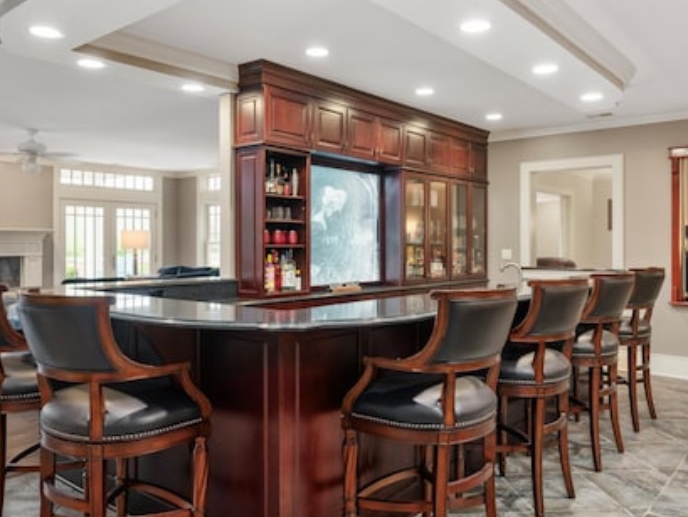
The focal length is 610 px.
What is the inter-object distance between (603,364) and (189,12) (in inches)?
117

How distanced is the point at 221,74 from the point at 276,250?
4.31ft

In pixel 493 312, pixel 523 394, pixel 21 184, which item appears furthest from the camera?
pixel 21 184

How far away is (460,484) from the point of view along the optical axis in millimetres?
2199

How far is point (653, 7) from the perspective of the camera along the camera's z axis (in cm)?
328

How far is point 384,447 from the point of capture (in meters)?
2.66

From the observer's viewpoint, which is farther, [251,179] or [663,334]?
[663,334]

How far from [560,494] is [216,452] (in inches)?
69.3

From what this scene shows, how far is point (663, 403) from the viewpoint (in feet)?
16.0

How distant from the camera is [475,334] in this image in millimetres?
2078

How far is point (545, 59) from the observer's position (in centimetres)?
367

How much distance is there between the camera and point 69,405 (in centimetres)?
199

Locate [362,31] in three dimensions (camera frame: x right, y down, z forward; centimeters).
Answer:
(11, -133, 354)

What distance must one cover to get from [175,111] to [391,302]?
373 cm

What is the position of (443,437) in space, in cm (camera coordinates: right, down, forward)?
(33, 60, 208)

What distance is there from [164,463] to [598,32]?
3.37 m

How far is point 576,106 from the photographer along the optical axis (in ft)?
16.8

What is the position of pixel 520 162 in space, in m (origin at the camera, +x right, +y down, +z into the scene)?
(1.95, -1.06, 6.80)

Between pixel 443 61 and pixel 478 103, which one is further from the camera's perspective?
pixel 478 103

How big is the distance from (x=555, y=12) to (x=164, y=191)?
8380 millimetres

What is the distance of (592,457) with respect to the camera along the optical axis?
137 inches

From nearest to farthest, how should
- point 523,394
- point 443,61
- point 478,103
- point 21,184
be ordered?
1. point 523,394
2. point 443,61
3. point 478,103
4. point 21,184

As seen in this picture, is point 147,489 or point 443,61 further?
point 443,61
